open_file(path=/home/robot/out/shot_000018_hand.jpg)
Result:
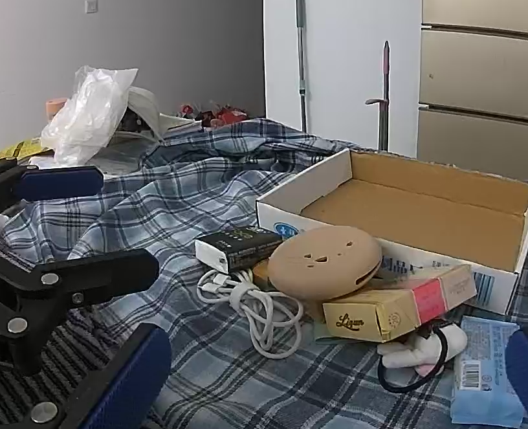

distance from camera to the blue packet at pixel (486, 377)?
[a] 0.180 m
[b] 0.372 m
[a]

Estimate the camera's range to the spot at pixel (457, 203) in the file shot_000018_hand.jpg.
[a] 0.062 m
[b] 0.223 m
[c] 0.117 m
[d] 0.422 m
[d]

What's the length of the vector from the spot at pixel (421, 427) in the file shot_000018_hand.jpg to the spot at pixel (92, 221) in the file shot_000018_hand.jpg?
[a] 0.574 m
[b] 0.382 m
[b]

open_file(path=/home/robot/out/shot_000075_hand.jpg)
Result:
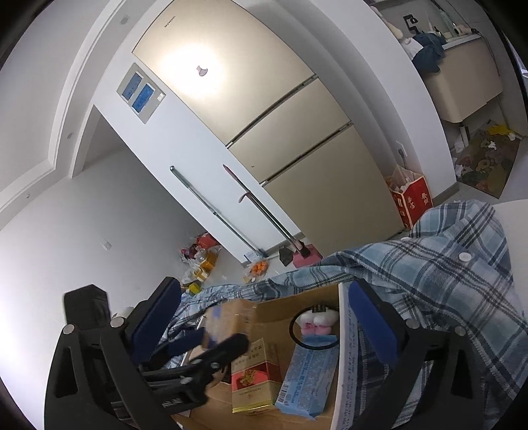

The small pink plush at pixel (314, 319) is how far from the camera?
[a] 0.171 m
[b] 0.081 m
[a]

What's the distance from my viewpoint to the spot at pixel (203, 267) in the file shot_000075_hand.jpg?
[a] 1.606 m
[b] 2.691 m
[b]

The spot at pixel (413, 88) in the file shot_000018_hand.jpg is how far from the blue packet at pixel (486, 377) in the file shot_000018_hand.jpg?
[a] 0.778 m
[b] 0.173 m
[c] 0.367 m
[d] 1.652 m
[d]

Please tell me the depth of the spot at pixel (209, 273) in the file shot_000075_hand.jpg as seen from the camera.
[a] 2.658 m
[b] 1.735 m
[a]

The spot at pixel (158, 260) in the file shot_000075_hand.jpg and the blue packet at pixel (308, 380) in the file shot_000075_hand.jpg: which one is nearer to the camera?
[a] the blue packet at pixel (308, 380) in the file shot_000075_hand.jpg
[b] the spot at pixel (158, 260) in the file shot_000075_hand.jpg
[a]

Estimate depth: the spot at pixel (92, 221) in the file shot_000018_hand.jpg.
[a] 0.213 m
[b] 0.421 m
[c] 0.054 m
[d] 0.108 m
[b]

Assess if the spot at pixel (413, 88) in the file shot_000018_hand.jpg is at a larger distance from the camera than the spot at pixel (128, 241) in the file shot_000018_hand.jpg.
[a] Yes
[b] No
[a]

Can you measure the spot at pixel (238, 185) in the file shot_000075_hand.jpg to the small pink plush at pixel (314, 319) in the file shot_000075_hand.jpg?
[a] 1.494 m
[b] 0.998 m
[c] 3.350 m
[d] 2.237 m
[a]

